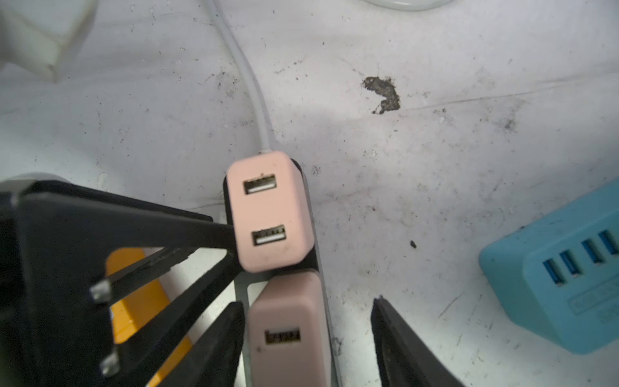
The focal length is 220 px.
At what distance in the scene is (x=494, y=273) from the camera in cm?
13.3

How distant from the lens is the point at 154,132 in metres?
0.174

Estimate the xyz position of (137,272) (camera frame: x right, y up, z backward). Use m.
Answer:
(-0.091, -0.044, -0.118)

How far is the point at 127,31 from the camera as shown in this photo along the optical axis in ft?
0.624

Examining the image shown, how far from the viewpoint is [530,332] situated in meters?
0.135

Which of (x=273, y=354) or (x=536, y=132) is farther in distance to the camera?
(x=536, y=132)

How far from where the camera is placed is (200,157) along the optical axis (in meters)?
0.168

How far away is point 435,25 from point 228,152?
182mm

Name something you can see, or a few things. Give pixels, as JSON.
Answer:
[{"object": "cord-end plug", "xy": [268, 212]}]

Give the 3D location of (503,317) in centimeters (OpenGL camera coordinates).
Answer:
(12.5, -7.7, -13.7)

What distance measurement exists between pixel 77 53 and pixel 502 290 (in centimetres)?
36.7

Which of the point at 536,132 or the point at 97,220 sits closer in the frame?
the point at 97,220

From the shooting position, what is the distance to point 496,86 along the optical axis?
0.157 metres

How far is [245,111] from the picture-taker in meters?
0.170

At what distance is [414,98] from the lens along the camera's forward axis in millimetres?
160

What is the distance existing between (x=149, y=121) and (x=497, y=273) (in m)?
0.263

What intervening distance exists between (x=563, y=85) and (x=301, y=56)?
0.188 meters

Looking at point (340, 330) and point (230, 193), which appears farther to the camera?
point (340, 330)
